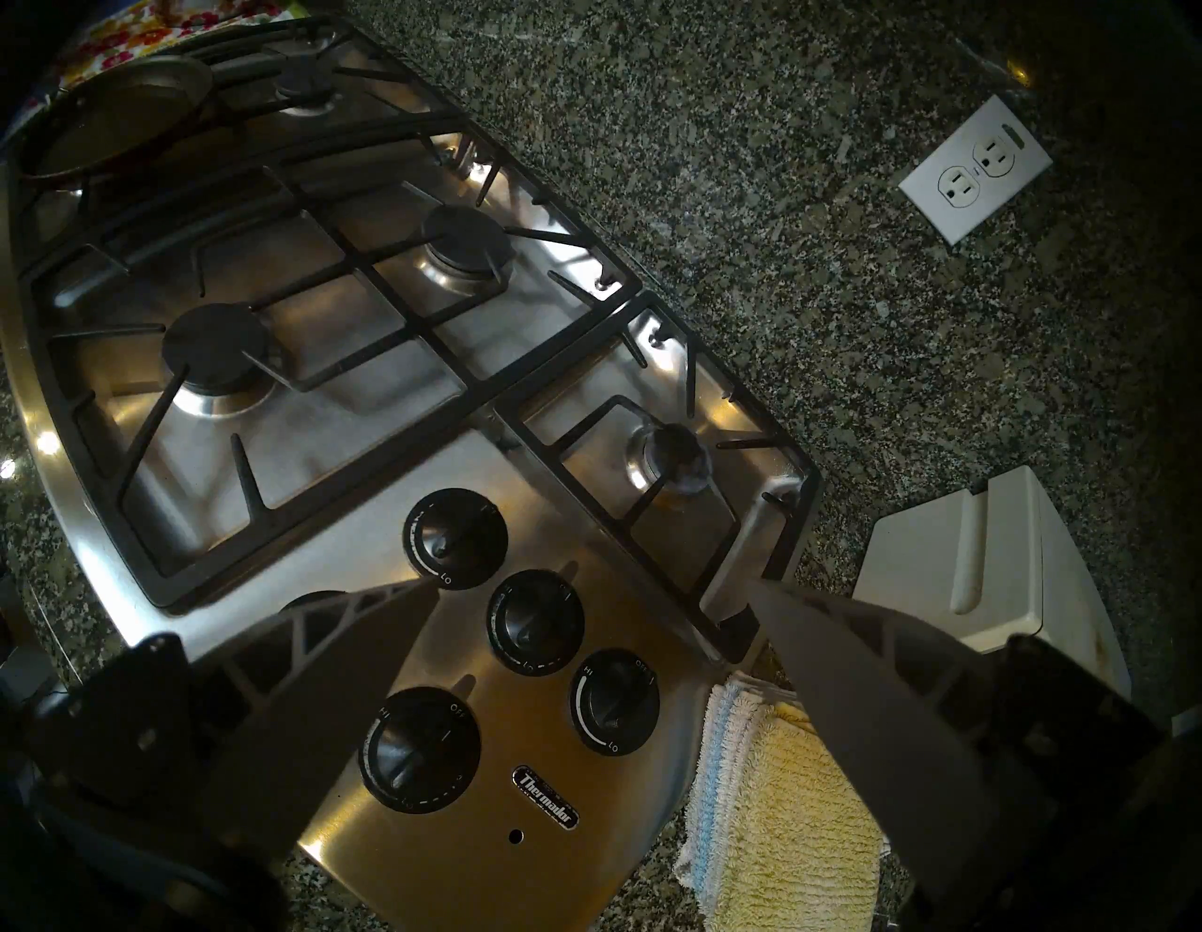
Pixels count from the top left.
Q1. What distance is the black knobs from the camera at (centimetres)? Tell me briefly.
A1. Estimated at 28.7 centimetres.

Q2. Quick check: one of the black knobs wider than 20 centimetres?
A2. No

